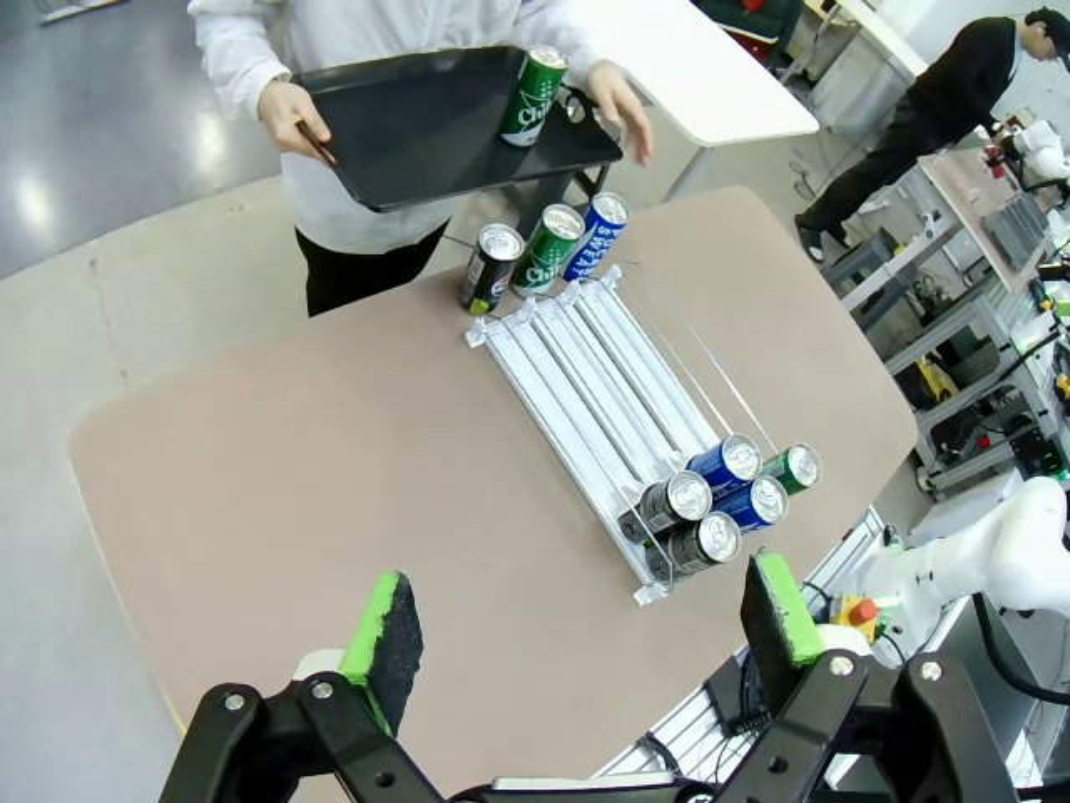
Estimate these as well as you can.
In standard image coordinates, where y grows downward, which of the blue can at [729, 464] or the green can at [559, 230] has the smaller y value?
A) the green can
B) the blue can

A

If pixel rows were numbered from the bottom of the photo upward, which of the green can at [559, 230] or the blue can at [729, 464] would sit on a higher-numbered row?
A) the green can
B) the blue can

A

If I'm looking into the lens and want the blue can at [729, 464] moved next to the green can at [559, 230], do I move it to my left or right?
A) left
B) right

B

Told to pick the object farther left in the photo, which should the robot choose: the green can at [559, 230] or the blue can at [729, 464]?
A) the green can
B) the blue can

A

